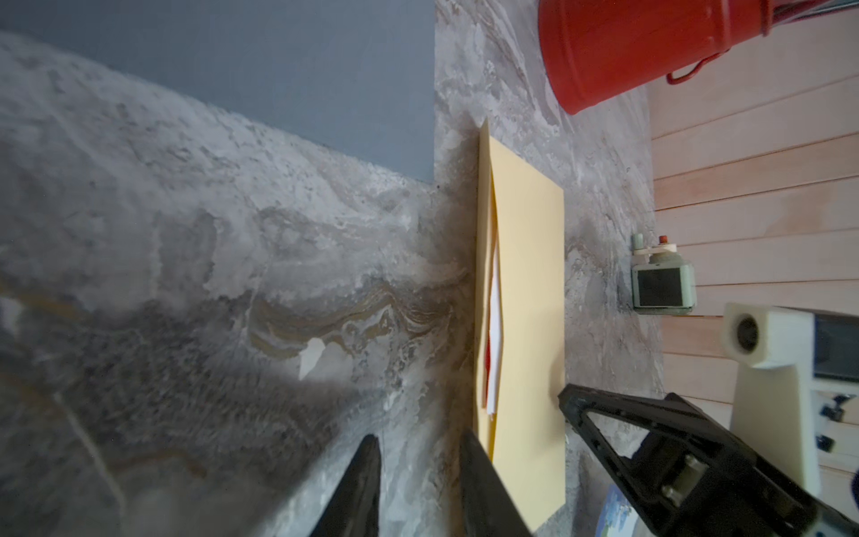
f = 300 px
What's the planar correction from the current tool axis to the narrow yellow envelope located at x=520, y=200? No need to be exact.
right: 6 cm, up: 4 cm
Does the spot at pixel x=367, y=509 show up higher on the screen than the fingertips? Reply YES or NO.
NO
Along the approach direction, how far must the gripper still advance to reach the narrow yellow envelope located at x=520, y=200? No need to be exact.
roughly 12 cm
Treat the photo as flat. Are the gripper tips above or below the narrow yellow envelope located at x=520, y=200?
below
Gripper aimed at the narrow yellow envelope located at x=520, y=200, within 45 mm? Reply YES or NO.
NO
